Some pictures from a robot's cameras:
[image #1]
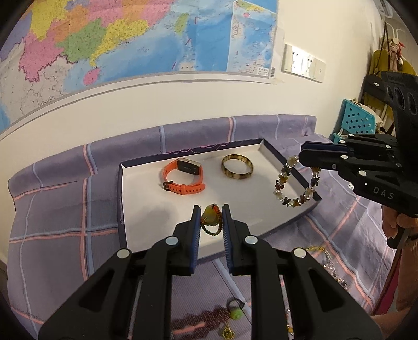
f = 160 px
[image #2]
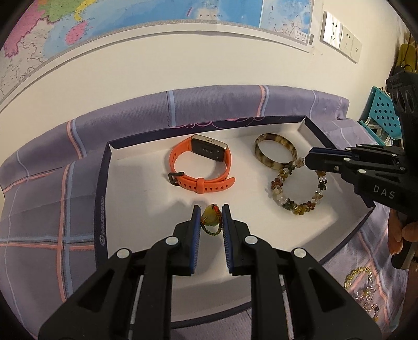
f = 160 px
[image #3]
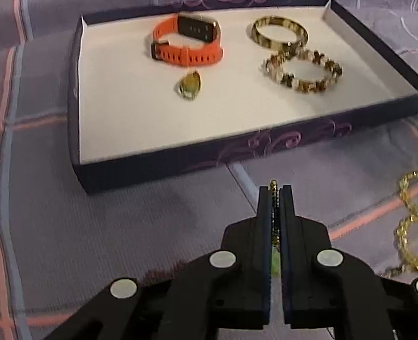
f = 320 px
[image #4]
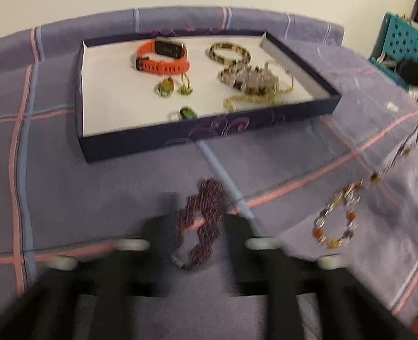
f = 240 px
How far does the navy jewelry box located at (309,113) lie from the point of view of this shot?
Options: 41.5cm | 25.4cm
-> 25.4cm
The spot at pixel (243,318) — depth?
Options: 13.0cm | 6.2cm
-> 13.0cm
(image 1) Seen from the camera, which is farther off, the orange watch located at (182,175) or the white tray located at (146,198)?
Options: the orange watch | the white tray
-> the orange watch
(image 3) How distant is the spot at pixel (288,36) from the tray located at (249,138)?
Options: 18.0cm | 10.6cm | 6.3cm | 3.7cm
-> 18.0cm
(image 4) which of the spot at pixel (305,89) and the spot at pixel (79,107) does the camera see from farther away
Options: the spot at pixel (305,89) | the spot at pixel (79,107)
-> the spot at pixel (305,89)
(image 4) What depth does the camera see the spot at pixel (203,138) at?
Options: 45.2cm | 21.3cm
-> 21.3cm
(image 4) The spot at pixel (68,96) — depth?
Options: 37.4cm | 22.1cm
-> 22.1cm
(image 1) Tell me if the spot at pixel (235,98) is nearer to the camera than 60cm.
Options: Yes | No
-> Yes
